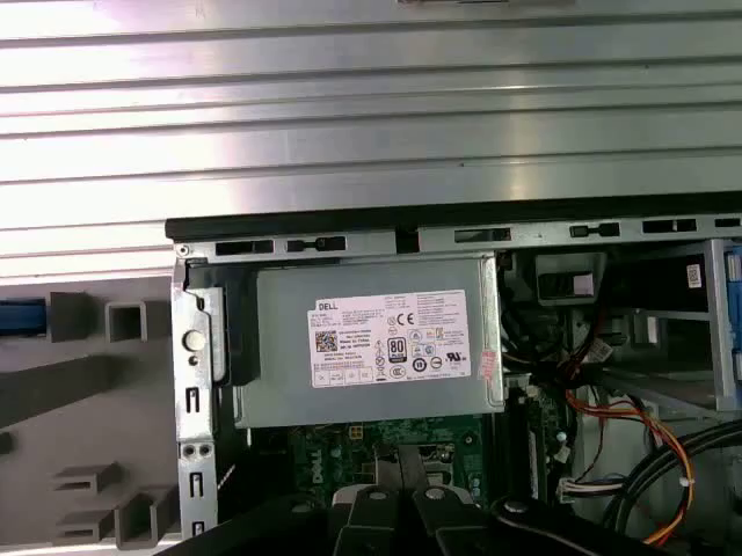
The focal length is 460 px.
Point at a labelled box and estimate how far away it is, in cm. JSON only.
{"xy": [371, 341], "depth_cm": 22.2}
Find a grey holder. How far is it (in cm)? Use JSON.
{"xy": [70, 395], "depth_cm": 32.4}
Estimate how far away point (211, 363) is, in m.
0.21
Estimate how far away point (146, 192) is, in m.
0.38
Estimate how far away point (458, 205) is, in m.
0.22
